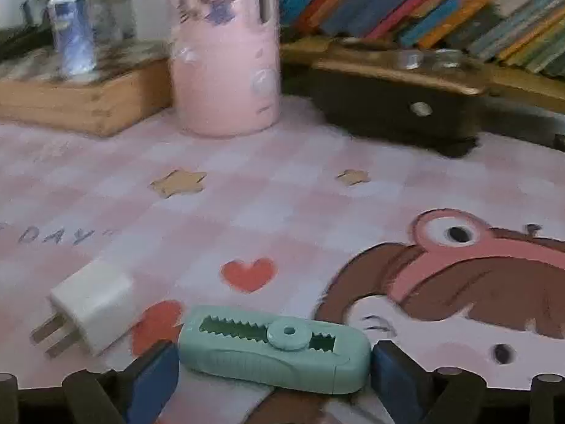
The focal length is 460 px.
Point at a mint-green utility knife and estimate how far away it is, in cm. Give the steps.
Pixel: (274, 351)
Endpoints: (268, 386), (279, 315)
Apparent size = √((279 − 268)² + (386 − 315)²) = 72 px
True size ≈ 2.3 cm
Depth = focal length × true size ÷ apparent size = 460 × 2.3 ÷ 72 = 14.7 cm
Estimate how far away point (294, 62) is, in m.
0.39
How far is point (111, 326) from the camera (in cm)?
17.4
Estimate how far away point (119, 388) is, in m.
0.10
